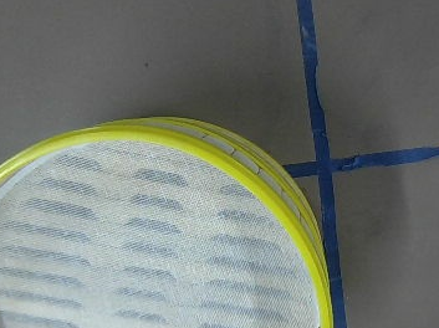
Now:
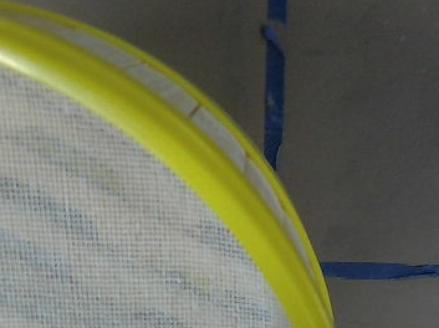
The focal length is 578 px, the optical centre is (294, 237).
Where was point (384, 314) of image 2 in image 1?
[420, 190]
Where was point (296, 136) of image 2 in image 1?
[328, 55]
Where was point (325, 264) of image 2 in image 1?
[365, 156]
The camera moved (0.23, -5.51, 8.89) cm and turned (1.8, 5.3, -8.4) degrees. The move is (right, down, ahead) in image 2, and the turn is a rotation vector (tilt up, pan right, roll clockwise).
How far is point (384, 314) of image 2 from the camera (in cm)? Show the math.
Match in image 1: (420, 190)
Lens distortion: small
Corrected for the turn = (420, 190) rotated by (-1.8, -5.3, 8.4) degrees = (369, 223)
Disparity in y = 223 - 314 = -91 px
Pixels from centre = 223 - 237 = -14 px
Depth = (focal length * move down - pixels from centre * move ahead) / disparity = (578 * (-5.51) - (-14) * 8.89) / (-91) = (-3184.78 - (-124.46)) / (-91) = -3060.32 / (-91) = 33.6 cm
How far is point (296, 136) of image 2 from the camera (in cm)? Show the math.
Match in image 1: (328, 55)
Lens distortion: small
Corrected for the turn = (328, 55) rotated by (-1.8, -5.3, 8.4) degrees = (299, 78)
Disparity in y = 78 - 136 = -58 px
Pixels from centre = 78 - 237 = -159 px
Depth = (focal length * move down - pixels from centre * move ahead) / disparity = (578 * (-5.51) - (-159) * 8.89) / (-58) = (-3184.78 - (-1413.51)) / (-58) = -1771.27 / (-58) = 30.5 cm
